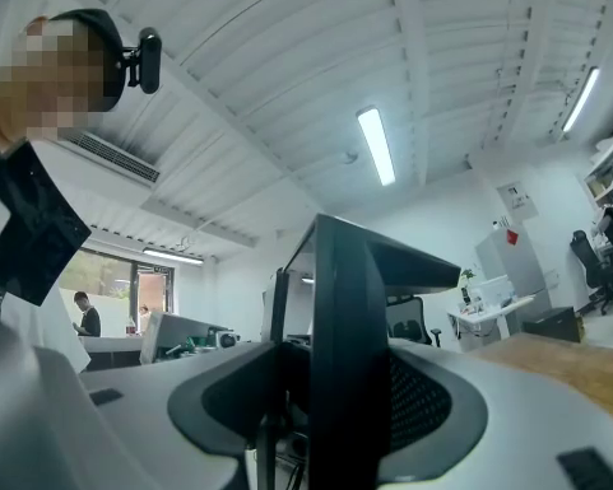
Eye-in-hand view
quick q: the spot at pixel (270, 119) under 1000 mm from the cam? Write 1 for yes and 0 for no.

0

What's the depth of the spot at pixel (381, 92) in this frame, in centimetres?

146.9 cm.

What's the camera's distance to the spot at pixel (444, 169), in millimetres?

2582 mm.

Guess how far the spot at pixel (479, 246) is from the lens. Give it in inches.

74.9 in.

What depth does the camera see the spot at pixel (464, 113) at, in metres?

1.621 m.

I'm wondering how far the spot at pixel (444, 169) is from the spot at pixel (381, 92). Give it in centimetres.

191.4 cm.

